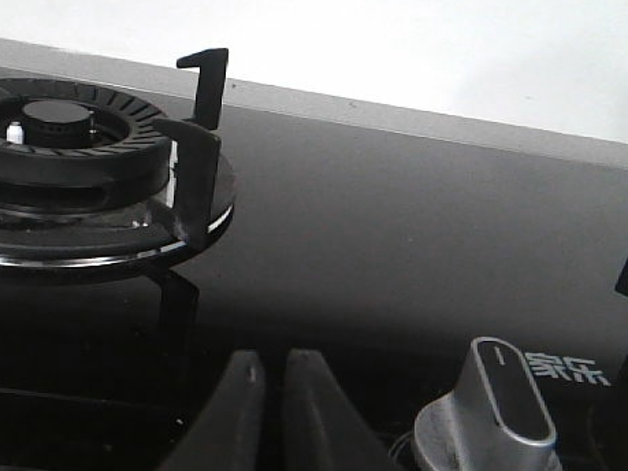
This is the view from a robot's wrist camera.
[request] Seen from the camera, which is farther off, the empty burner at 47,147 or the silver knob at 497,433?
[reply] the empty burner
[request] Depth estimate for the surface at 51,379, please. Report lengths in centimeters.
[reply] 20.8 cm
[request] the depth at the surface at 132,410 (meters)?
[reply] 0.204 m
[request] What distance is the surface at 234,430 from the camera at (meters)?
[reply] 0.086 m
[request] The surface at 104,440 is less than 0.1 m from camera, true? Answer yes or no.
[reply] no
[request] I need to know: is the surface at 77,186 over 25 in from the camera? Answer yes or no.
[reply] no
